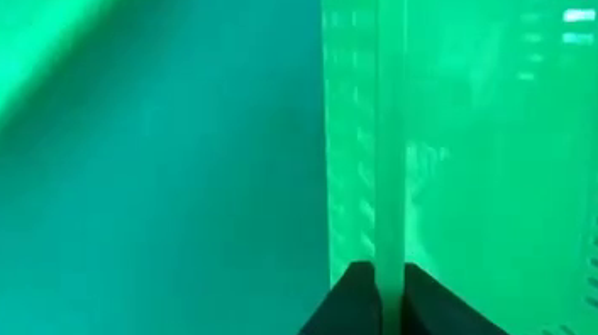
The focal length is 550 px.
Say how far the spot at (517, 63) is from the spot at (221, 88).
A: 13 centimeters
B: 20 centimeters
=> A
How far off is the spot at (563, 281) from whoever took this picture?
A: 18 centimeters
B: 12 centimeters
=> A
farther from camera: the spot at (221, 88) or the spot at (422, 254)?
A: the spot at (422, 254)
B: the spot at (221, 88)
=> B
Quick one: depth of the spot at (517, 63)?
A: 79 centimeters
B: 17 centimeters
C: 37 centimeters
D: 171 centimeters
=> B
